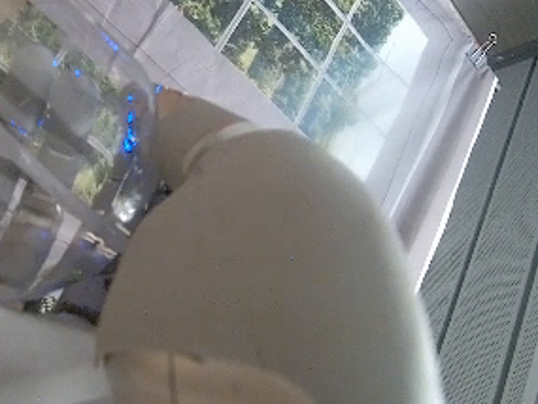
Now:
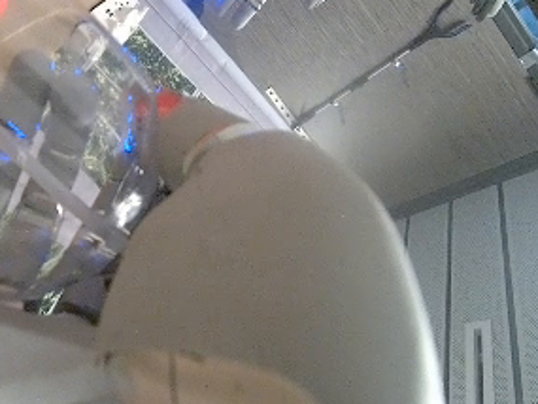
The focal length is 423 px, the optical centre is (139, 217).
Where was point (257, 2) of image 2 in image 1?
out of view
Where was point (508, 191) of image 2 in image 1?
out of view
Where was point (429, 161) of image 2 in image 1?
out of view
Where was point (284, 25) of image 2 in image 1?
out of view
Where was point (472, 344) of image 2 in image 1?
out of view
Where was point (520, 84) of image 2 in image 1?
out of view
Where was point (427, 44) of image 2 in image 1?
out of view
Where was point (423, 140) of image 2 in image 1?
out of view
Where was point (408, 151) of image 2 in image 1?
out of view
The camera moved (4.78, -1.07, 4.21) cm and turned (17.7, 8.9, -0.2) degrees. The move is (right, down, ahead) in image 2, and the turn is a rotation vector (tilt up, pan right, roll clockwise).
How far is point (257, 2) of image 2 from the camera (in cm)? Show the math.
Match in image 1: out of view, so can't triangulate
Depth by eye: about 38.5 cm
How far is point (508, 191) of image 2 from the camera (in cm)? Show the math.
Match in image 1: out of view, so can't triangulate
Depth by eye: about 182.8 cm
